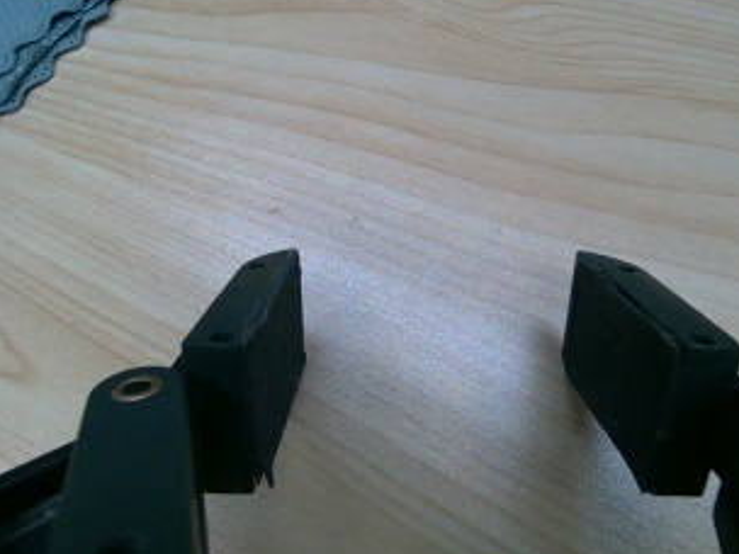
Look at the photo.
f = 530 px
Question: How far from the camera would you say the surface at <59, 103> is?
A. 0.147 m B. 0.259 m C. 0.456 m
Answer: A

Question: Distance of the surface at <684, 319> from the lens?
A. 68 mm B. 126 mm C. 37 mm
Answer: A

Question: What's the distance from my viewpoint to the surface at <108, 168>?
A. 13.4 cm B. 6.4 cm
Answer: A

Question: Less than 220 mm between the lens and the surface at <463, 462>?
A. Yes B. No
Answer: A

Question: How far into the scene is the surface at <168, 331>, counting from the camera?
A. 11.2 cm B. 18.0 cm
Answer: A

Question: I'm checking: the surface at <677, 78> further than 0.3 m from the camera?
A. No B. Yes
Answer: A

